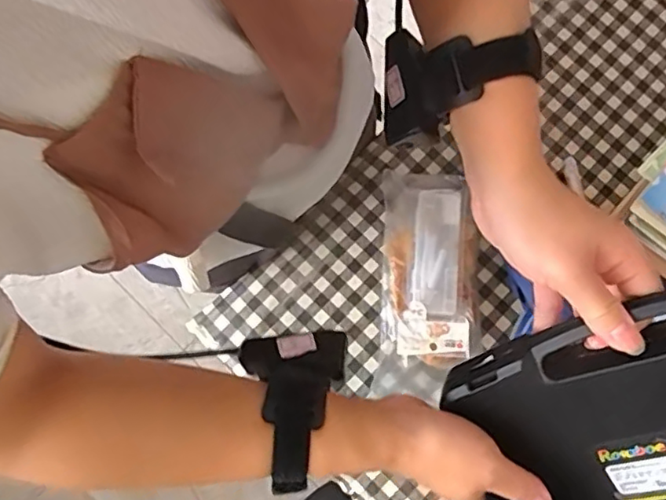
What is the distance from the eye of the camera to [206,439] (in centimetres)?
32.4

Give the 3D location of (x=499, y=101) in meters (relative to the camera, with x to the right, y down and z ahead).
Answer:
(0.089, -0.079, 0.316)

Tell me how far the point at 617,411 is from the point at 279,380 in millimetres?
197

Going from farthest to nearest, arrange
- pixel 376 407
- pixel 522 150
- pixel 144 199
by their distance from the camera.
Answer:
1. pixel 376 407
2. pixel 522 150
3. pixel 144 199

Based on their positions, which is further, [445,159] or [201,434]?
[445,159]

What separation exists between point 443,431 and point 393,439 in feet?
0.10

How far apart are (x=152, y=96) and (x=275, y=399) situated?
185mm

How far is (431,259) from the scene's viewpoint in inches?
23.58

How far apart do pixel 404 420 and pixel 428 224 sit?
290mm

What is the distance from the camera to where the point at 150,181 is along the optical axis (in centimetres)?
27.8

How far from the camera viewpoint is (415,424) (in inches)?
13.80

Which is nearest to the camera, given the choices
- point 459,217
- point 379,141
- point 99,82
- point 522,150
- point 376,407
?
point 99,82

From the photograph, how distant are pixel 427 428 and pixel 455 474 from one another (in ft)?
0.10

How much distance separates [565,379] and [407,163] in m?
0.37

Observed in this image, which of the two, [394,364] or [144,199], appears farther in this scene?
[394,364]

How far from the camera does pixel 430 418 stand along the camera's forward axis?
0.35m

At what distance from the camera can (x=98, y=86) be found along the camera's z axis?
235mm

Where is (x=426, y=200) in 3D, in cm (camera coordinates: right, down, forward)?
(9.6, -5.1, 61.4)

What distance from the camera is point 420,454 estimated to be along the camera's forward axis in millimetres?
345

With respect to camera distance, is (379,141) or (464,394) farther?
(379,141)

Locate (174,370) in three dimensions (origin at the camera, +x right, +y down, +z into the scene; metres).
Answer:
(-0.092, 0.070, 0.357)

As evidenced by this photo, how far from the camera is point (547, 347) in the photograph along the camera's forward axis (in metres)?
0.34

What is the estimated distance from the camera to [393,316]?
61.1cm
